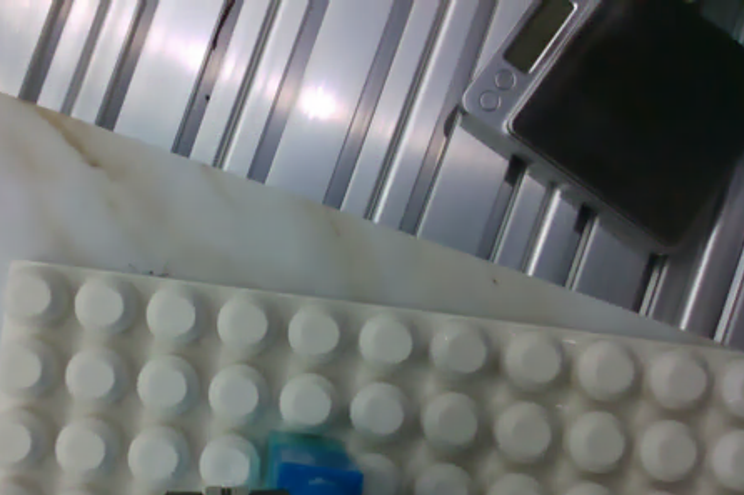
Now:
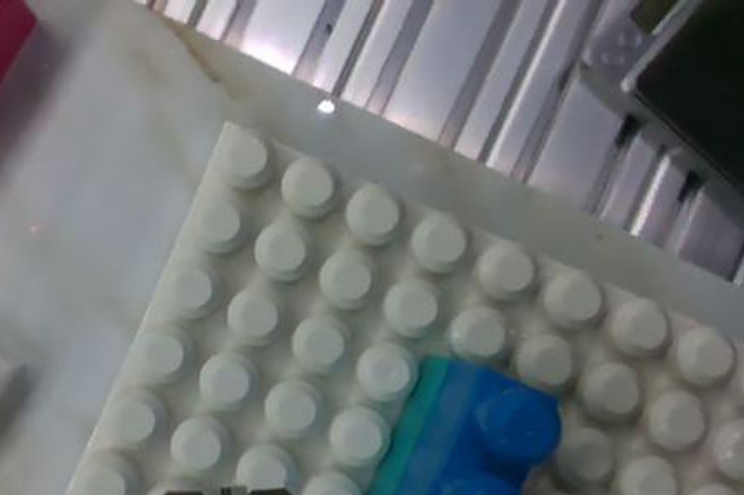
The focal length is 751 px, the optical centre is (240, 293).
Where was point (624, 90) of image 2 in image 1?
[505, 132]
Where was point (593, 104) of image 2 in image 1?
[478, 146]
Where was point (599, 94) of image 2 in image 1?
[482, 137]
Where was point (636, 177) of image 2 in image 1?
[529, 214]
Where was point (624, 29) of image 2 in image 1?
[500, 70]
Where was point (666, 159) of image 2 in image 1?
[557, 194]
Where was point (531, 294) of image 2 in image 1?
[420, 357]
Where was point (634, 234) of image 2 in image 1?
[530, 274]
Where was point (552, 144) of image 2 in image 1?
[440, 191]
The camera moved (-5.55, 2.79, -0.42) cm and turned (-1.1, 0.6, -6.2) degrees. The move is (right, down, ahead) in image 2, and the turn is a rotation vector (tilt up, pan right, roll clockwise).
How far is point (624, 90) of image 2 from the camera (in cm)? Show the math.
In image 1: (505, 132)
Lens distortion: small
With the camera's turn undone = (505, 132) rotated by (1.1, -0.6, 6.2) degrees = (514, 147)
Disparity in x = 514 - 624 = -110 px
Pixels from centre = 514 - 240 = 274 px
Depth = (focal length * move right - pixels from centre * move ahead) / disparity = (751 * (-5.55) - 274 * (-0.42)) / (-110) = (-4168.05 - (-115.08)) / (-110) = -4052.97 / (-110) = 36.8 cm
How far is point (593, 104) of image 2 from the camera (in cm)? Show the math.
In image 1: (478, 146)
Lens distortion: small
With the camera's turn undone = (478, 146) rotated by (1.1, -0.6, 6.2) degrees = (485, 158)
Disparity in x = 485 - 593 = -108 px
Pixels from centre = 485 - 240 = 245 px
Depth = (focal length * move right - pixels from centre * move ahead) / disparity = (751 * (-5.55) - 245 * (-0.42)) / (-108) = (-4168.05 - (-102.9)) / (-108) = -4065.15 / (-108) = 37.6 cm
